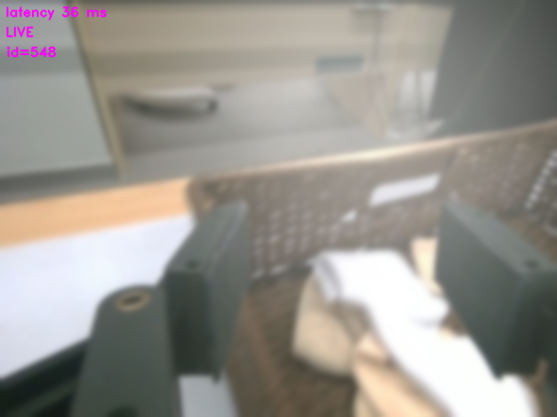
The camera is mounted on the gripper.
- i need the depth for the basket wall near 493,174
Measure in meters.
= 0.370
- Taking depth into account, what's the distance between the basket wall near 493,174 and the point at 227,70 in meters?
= 1.213
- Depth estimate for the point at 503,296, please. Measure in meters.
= 0.071
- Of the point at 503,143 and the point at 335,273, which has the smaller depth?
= point at 335,273
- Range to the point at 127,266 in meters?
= 0.356
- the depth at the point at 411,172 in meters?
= 0.325
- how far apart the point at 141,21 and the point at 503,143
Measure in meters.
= 1.214
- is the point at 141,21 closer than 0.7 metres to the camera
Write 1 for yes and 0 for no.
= 0
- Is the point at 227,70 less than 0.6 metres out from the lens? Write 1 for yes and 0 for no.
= 0
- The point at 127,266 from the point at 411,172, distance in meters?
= 0.270
